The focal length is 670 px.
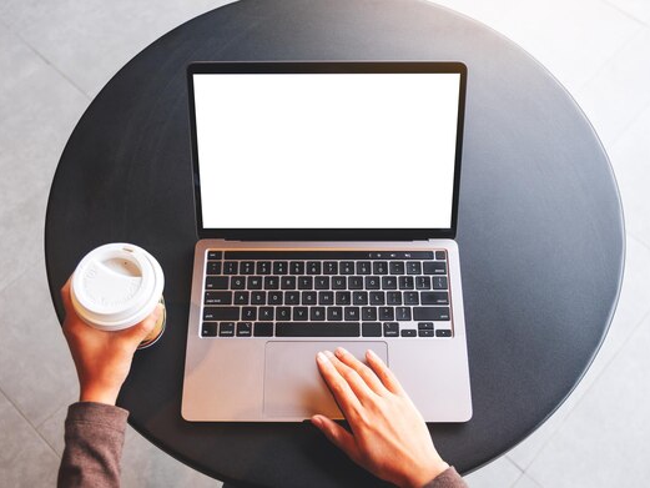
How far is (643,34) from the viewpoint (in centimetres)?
211

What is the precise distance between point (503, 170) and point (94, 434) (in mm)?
755

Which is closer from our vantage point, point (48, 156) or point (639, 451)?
point (639, 451)

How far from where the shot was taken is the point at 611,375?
66.0 inches

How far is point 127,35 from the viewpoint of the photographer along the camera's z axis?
209 cm

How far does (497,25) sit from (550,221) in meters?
1.20

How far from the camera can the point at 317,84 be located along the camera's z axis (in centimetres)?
95

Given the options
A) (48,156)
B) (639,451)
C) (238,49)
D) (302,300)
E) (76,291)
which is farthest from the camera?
(48,156)

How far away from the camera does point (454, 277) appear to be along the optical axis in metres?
1.02

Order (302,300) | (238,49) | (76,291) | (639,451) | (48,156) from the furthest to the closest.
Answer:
(48,156), (639,451), (238,49), (302,300), (76,291)

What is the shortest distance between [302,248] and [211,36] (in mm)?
460

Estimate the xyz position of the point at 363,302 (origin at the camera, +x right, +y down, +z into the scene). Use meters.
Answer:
(0.06, 0.09, 1.00)

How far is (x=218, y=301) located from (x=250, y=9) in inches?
22.6

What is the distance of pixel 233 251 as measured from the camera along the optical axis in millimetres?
1026

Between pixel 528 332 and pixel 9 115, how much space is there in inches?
64.4

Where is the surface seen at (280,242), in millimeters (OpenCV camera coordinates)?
(-69, -2, 1032)

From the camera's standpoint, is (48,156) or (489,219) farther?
(48,156)

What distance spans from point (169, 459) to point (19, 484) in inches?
13.7

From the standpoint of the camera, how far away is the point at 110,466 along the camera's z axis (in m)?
0.90

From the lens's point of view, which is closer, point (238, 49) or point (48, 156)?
point (238, 49)

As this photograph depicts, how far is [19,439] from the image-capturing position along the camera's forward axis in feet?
5.24

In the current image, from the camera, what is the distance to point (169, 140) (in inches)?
45.3

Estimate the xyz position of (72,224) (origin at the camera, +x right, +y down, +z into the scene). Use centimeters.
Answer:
(-41, -3, 109)
